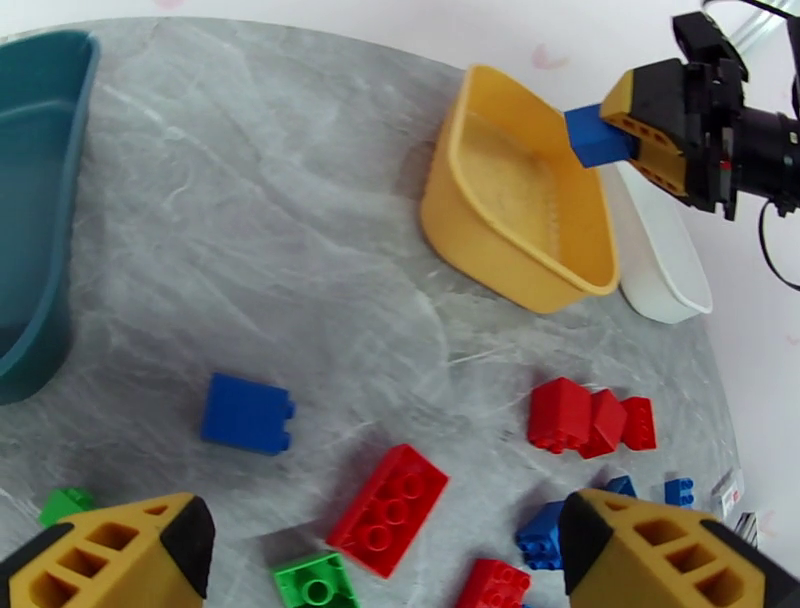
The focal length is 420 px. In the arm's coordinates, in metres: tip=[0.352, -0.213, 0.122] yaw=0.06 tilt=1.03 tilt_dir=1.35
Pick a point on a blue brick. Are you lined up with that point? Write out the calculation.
Blue brick: pixel (248, 412)
Where the gripper would land if lowered straight down: (287, 515)
Error right in the picture ≈ -0.025 m
Error up in the picture ≈ 0.047 m
Picture right, in the arm's axes = (cos(yaw), sin(yaw)) = (cos(0.06), sin(0.06)) = (0.998, 0.060)
Picture up, in the arm's axes = (-sin(yaw), cos(yaw)) = (-0.060, 0.998)
Move = error right × picture right + error up × picture up = -0.025 × (0.998, 0.060) + 0.047 × (-0.060, 0.998) = (-0.028, 0.045) m
Target = tip + move = (0.352, -0.213) + (-0.028, 0.045) = (0.324, -0.168) m
Distance to move = √((-0.028)² + 0.045²) = 0.053 m
Lined up (within 0.02 m)? 0.053 ≥ 0.02, so no
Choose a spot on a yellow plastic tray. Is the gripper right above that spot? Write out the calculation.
Yellow plastic tray: pixel (515, 214)
Where the gripper would land if lowered straight down: (287, 515)
Error right in the picture ≈ 0.177 m
Error up in the picture ≈ 0.250 m
Picture right, in the arm's axes = (cos(yaw), sin(yaw)) = (cos(0.06), sin(0.06)) = (0.998, 0.060)
Picture up, in the arm's axes = (-sin(yaw), cos(yaw)) = (-0.060, 0.998)
Move = error right × picture right + error up × picture up = 0.177 × (0.998, 0.060) + 0.250 × (-0.060, 0.998) = (0.162, 0.260) m
Target = tip + move = (0.352, -0.213) + (0.162, 0.260) = (0.514, 0.047) m
Distance to move = √(0.162² + 0.260²) = 0.306 m
Lined up (within 0.02 m)? 0.306 ≥ 0.02, so no
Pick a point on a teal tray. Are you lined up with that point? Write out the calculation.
Teal tray: pixel (40, 262)
Where the gripper would land if lowered straight down: (287, 515)
Error right in the picture ≈ -0.161 m
Error up in the picture ≈ 0.104 m
Picture right, in the arm's axes = (cos(yaw), sin(yaw)) = (cos(0.06), sin(0.06)) = (0.998, 0.060)
Picture up, in the arm's axes = (-sin(yaw), cos(yaw)) = (-0.060, 0.998)
Move = error right × picture right + error up × picture up = -0.161 × (0.998, 0.060) + 0.104 × (-0.060, 0.998) = (-0.167, 0.094) m
Target = tip + move = (0.352, -0.213) + (-0.167, 0.094) = (0.185, -0.119) m
Distance to move = √((-0.167)² + 0.094²) = 0.192 m
Lined up (within 0.02 m)? 0.192 ≥ 0.02, so no
